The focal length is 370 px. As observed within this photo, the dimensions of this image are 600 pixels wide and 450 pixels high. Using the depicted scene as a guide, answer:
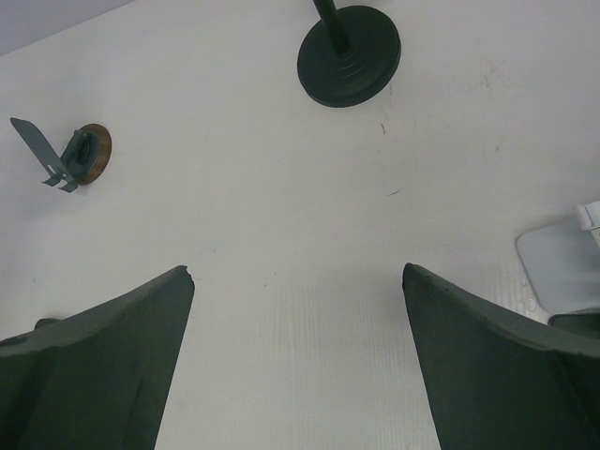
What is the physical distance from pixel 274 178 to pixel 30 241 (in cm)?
41.7

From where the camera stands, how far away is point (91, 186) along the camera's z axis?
0.520 m

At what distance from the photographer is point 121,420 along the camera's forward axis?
0.091 metres

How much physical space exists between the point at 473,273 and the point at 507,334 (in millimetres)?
251

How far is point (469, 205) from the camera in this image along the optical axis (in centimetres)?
32.0

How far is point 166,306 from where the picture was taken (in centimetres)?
12.1

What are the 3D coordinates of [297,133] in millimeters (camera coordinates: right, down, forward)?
(-4, -106, 402)

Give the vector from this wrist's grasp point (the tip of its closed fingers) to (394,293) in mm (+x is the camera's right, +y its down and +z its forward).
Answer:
(86, 40, 181)

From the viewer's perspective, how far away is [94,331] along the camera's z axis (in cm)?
8.2

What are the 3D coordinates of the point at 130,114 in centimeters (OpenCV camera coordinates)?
(-24.2, -16.4, 51.6)

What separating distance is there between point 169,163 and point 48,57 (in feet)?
1.249

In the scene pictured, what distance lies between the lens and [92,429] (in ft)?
0.260

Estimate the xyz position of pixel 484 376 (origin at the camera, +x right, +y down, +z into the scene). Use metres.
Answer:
(0.043, 0.034, 0.085)

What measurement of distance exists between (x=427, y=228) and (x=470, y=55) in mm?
171

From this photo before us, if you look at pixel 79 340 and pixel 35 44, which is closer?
pixel 79 340

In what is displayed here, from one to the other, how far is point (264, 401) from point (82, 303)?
0.293 meters

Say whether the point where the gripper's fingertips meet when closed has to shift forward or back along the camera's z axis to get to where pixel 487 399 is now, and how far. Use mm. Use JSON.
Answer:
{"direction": "back", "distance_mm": 66}

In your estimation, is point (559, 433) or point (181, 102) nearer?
point (559, 433)

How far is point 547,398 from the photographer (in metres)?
0.063

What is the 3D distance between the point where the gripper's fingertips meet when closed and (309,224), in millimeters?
228

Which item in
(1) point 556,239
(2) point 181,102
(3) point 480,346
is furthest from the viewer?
(2) point 181,102

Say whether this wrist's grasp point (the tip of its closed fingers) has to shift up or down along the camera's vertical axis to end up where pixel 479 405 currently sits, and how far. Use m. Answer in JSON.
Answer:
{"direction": "down", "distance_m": 0.025}

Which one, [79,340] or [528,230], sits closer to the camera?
[79,340]

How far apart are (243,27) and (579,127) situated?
0.387 m

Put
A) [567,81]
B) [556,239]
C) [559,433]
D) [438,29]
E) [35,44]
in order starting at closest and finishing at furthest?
[559,433] → [556,239] → [567,81] → [438,29] → [35,44]

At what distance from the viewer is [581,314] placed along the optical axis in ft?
0.893

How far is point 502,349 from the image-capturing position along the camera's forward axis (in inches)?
3.02
